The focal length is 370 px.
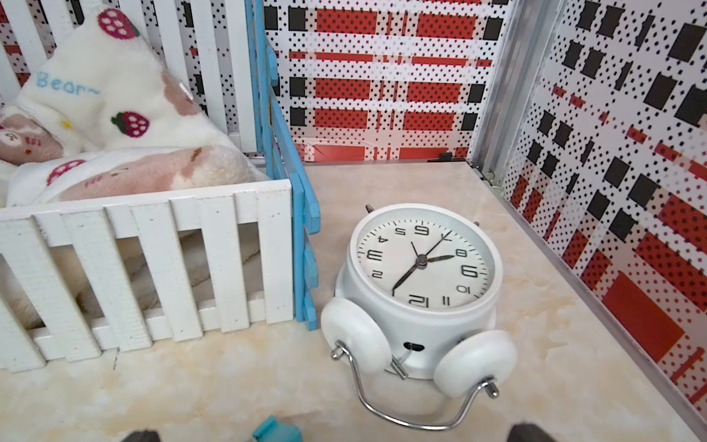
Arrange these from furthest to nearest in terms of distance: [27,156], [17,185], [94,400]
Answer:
[27,156]
[17,185]
[94,400]

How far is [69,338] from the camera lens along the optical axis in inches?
8.17

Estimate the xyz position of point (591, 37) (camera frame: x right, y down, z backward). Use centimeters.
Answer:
(23.4, -16.8, -39.5)

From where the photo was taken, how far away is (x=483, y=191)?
440mm

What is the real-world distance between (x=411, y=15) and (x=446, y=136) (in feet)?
0.493

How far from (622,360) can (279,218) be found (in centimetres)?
25.3

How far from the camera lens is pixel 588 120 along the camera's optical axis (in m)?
0.400

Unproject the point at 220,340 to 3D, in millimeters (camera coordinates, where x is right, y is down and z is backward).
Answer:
(-92, 76, -243)

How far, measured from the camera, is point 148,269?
21.1 cm

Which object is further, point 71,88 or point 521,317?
point 71,88

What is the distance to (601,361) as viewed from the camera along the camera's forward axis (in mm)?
262

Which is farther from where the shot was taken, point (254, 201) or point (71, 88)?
point (71, 88)

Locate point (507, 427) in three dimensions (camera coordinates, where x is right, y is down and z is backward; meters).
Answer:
(0.090, 0.114, -0.217)

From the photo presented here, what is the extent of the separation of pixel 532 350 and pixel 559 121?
0.902ft

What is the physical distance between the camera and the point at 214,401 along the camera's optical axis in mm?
209

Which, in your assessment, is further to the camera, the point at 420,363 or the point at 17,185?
the point at 17,185

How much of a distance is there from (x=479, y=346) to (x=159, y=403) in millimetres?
186

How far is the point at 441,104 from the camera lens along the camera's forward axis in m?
0.500

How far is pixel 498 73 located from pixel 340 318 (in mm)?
406

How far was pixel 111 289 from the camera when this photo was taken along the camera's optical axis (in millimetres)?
199

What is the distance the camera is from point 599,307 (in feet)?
1.230

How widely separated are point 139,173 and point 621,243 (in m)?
0.409

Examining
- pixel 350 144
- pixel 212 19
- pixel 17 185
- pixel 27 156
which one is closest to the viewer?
pixel 17 185
